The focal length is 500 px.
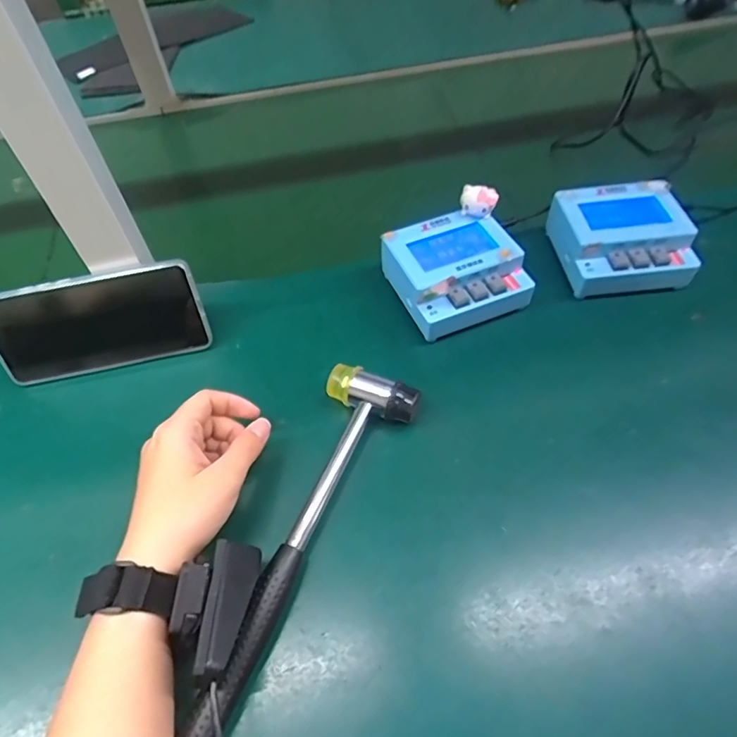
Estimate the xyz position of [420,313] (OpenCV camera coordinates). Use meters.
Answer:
(0.043, -0.046, 0.419)

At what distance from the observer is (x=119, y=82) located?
2.526ft

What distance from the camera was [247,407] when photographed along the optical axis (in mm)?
359

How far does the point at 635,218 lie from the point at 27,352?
67.4cm

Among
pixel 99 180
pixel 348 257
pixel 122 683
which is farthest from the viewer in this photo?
pixel 348 257

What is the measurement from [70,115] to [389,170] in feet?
1.884

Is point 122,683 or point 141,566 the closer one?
point 122,683

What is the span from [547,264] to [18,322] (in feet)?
1.937

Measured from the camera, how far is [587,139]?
597mm

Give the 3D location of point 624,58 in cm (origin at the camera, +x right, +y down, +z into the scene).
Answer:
(27.0, -32.7, 53.1)

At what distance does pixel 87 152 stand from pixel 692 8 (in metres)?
0.962

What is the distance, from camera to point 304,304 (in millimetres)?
474

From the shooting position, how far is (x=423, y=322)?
0.417 metres

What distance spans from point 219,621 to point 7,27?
34.0 cm

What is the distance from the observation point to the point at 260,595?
0.299 m

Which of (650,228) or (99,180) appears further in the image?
(650,228)

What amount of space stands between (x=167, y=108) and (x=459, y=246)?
0.546 m

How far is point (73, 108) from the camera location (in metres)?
0.329

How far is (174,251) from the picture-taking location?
85.6 cm

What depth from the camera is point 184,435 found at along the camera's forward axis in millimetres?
318

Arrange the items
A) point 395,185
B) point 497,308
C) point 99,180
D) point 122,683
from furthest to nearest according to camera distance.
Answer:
1. point 395,185
2. point 497,308
3. point 99,180
4. point 122,683

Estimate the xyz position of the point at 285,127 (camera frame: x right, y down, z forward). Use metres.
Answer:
(-0.134, -0.391, 0.816)
